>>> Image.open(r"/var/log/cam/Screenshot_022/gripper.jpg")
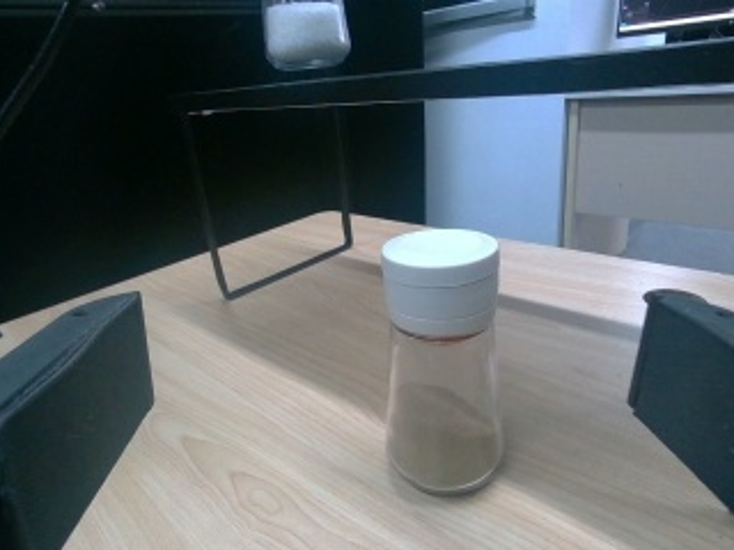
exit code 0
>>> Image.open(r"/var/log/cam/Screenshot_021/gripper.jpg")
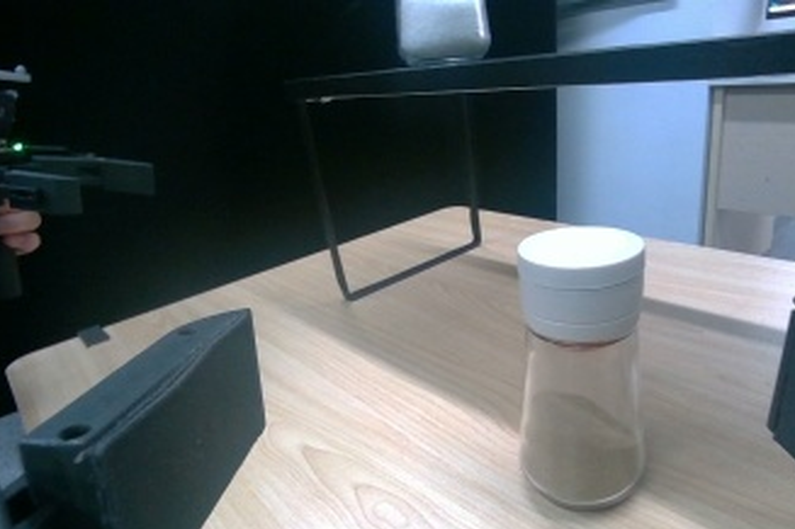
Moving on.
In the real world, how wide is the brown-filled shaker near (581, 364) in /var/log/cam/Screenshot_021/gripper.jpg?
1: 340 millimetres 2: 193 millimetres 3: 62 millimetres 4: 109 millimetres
3

